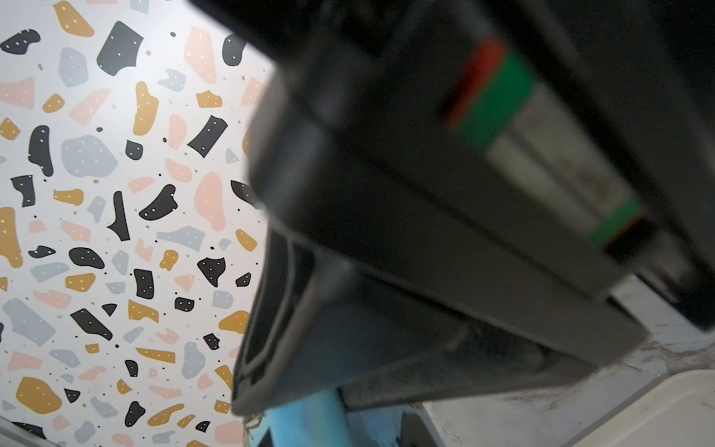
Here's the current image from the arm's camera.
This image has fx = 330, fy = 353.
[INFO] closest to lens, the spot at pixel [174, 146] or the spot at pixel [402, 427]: spot at pixel [402, 427]
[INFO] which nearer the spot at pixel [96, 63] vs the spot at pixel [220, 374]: spot at pixel [96, 63]
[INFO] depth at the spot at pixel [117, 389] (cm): 49.0
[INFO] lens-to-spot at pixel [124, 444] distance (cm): 51.7
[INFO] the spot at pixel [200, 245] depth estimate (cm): 45.9
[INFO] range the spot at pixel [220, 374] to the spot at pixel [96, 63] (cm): 42.8
